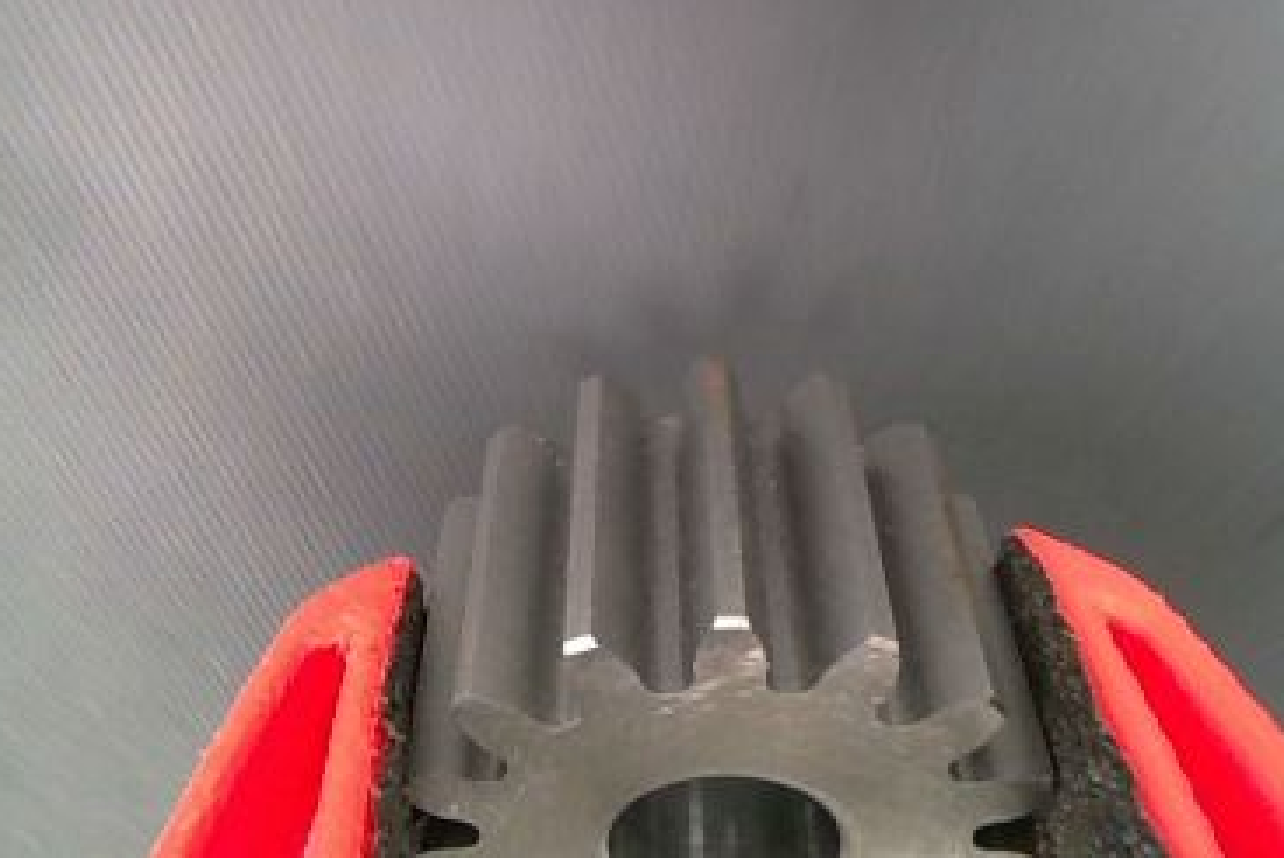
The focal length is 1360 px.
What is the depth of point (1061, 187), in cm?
11.8
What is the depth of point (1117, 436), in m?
0.130
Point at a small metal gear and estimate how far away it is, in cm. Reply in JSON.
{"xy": [729, 730], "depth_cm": 7.8}
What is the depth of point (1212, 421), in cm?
12.9
